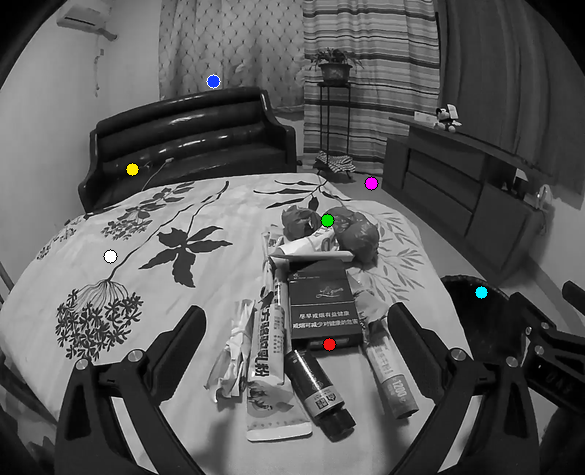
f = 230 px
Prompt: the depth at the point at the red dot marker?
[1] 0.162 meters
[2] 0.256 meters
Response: [1] 0.162 meters

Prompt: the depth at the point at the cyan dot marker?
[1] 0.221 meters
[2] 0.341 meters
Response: [2] 0.341 meters

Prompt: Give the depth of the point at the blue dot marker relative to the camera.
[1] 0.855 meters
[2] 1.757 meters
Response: [2] 1.757 meters

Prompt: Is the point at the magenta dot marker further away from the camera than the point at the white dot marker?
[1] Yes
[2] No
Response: [1] Yes

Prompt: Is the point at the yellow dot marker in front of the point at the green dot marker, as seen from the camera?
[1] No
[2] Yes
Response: [1] No

